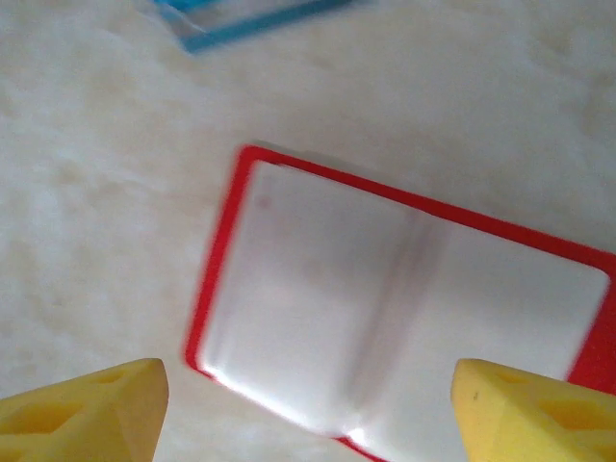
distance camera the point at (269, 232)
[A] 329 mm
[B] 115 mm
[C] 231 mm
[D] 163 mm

D

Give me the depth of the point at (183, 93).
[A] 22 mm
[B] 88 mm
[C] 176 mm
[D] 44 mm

C

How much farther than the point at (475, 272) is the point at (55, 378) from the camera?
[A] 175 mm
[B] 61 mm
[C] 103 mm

B

